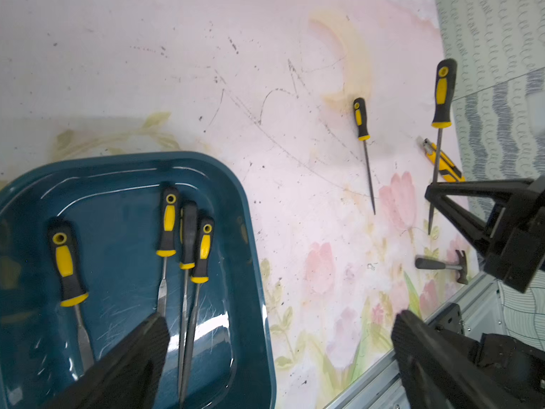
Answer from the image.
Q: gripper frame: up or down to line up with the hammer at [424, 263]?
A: Down.
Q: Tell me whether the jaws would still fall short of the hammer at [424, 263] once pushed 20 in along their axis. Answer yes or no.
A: No.
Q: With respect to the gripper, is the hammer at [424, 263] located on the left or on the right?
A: Right.
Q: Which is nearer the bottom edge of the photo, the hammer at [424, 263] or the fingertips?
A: The fingertips.
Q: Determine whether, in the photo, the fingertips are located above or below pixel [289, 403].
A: Above.
